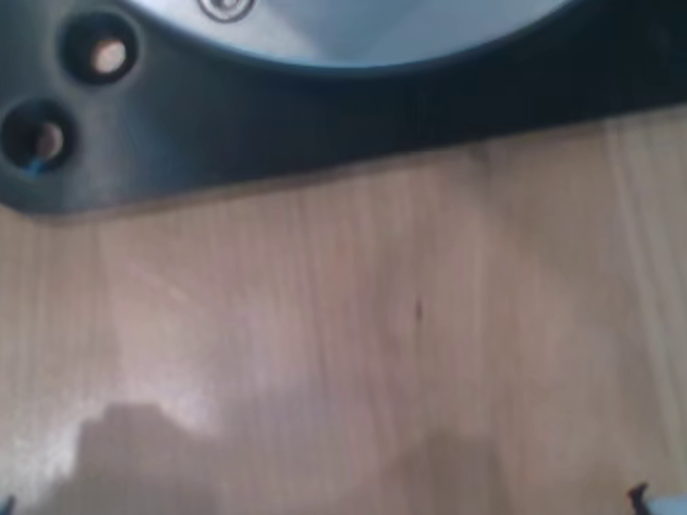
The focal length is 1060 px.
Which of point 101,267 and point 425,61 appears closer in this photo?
point 425,61

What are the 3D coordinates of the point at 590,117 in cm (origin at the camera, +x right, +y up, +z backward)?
(4.0, 2.3, -17.1)

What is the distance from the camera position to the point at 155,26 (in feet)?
0.521

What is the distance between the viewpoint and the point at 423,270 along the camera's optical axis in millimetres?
174

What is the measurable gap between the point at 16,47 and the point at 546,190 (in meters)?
0.089

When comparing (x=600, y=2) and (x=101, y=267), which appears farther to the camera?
(x=101, y=267)

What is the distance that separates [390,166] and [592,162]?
0.033m

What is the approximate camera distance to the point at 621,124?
0.174 m

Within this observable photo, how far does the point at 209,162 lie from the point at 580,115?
0.060 metres

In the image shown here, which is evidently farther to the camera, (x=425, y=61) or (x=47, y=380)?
(x=47, y=380)

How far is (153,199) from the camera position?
17.1cm

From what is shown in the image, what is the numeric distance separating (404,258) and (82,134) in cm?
5.6

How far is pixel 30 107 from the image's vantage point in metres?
0.171

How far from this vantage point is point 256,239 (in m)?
0.175

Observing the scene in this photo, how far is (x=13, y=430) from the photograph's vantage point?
17.4 cm

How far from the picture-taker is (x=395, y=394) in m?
0.174

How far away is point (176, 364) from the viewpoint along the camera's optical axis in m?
0.174

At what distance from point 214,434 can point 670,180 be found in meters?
0.085

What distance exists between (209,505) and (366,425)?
2.9cm

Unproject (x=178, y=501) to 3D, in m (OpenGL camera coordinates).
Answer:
(-0.027, -0.040, -0.174)

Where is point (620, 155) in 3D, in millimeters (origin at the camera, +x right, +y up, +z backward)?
(45, 17, -174)
